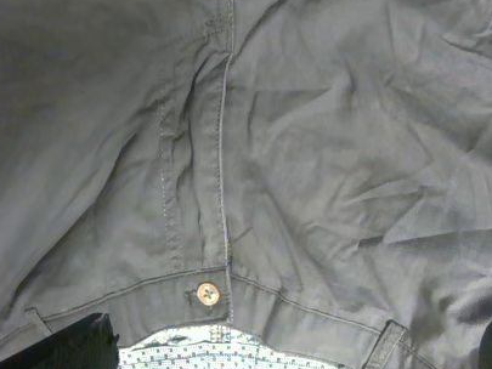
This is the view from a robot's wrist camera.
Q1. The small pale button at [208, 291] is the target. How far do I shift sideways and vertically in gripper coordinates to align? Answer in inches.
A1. It's 2.4in to the left and 4.1in down in the gripper's frame.

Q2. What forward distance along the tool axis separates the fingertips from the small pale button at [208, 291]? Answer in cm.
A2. Around 14.5cm to go.

